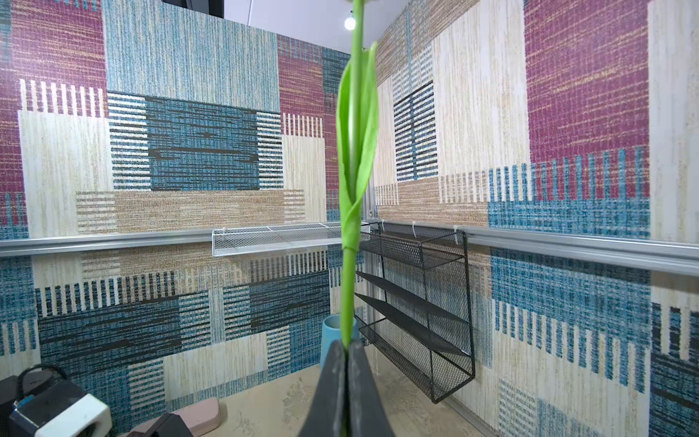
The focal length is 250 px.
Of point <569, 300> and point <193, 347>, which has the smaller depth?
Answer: point <569, 300>
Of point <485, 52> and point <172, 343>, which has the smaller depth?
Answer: point <485, 52>
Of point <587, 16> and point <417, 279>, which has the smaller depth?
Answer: point <587, 16>
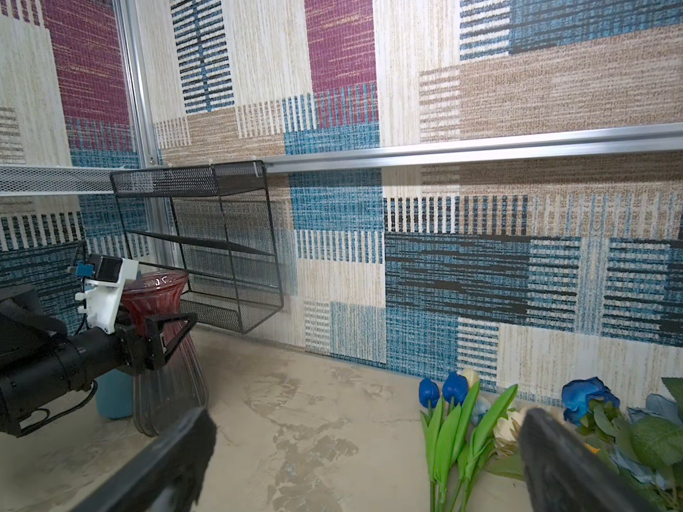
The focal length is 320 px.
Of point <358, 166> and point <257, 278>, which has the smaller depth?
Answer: point <358, 166>
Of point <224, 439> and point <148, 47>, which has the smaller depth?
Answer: point <224, 439>
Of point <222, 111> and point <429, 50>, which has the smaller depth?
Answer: point <429, 50>
